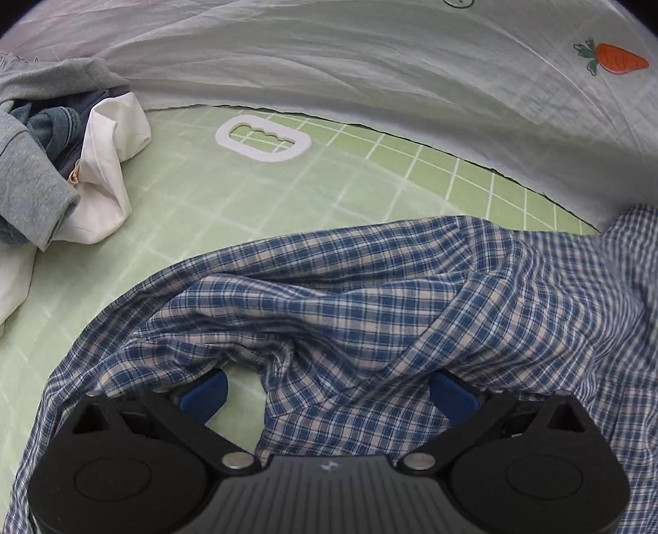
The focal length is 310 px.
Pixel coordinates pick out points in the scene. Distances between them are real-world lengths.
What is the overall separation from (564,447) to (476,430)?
0.03 metres

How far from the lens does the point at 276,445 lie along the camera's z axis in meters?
0.14

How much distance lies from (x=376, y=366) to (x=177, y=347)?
94 millimetres

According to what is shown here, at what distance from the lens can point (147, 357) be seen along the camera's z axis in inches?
5.11

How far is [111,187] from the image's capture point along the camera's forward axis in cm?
18.3

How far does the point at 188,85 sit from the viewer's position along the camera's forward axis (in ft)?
0.87

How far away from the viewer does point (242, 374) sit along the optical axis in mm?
167

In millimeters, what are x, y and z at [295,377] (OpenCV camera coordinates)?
(-16, 38, 150)

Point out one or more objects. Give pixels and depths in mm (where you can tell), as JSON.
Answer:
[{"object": "white plastic ring", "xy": [263, 141]}, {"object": "plaid shirt", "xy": [370, 311], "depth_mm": 130}, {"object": "green grid mat", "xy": [205, 229], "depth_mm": 207}]

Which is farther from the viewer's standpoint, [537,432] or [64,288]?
[64,288]

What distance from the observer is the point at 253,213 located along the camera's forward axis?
0.21 meters

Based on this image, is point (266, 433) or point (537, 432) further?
point (266, 433)

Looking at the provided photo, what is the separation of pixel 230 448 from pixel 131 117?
29.1 centimetres

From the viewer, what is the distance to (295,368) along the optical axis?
0.497ft

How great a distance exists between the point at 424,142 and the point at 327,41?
0.13m

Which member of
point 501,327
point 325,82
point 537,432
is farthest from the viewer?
point 325,82

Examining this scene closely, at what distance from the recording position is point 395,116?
0.810 ft

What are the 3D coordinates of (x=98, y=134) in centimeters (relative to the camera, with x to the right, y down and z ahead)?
(-17.7, -12.8, 16.1)
